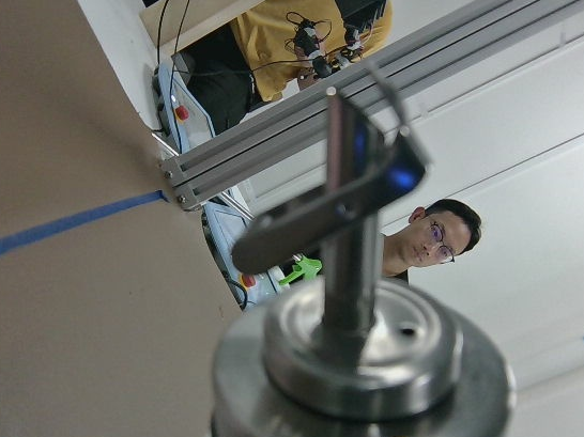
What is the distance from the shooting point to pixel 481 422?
5.01 inches

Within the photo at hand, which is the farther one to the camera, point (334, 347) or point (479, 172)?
point (479, 172)

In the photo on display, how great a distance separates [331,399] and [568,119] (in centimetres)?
266.0

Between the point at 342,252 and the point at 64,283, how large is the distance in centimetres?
28.0

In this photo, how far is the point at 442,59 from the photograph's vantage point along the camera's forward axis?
0.54 metres

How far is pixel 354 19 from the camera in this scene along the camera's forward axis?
118.7cm

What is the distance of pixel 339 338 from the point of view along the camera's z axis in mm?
143

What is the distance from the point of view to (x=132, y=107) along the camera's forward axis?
611 mm

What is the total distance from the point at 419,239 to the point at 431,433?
1.44 metres

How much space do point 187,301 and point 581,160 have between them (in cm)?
244.2

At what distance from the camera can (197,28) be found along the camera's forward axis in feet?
3.97

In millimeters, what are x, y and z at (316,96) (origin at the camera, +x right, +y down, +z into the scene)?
(27, -137, 560)

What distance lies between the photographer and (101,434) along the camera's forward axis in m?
0.32

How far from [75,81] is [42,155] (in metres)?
0.14

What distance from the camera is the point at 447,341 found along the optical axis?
5.55 inches

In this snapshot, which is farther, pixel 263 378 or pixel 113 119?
pixel 113 119

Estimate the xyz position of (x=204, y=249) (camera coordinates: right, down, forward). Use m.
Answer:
(-0.110, 0.039, 0.622)

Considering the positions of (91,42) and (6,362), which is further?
(91,42)

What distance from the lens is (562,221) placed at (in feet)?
8.05

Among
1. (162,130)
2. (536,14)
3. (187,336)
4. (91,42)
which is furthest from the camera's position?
(162,130)

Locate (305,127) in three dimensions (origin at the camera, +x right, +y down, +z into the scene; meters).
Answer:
(0.015, -0.104, 0.566)

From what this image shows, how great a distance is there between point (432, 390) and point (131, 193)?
0.44 metres

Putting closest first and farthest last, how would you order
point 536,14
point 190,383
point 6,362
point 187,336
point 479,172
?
point 6,362, point 190,383, point 187,336, point 536,14, point 479,172
